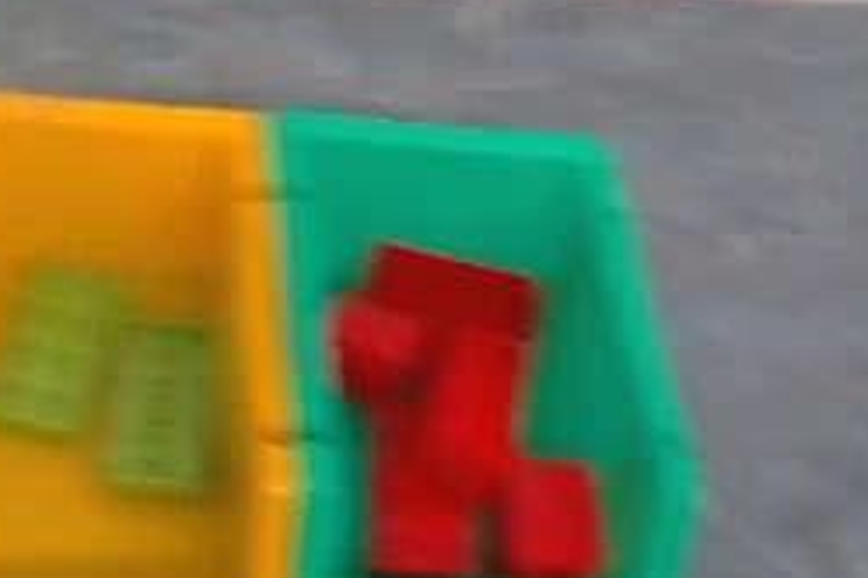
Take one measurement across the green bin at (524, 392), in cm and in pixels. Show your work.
Actual span ≈ 12.3 cm
Endpoints: (289, 401), (673, 387)
Span in the image = √((673 - 289)² + (401 - 387)²) = 384 px
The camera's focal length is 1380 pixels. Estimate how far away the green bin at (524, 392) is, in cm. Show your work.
Depth = focal length · actual span / span in the image = 1380 · 12.3 / 384 = 44.2 cm
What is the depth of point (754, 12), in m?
0.685
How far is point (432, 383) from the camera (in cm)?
46.5
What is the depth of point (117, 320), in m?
0.473
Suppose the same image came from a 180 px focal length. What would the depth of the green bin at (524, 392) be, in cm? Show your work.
Depth = focal length · actual span / span in the image = 180 · 12.3 / 384 = 5.8 cm
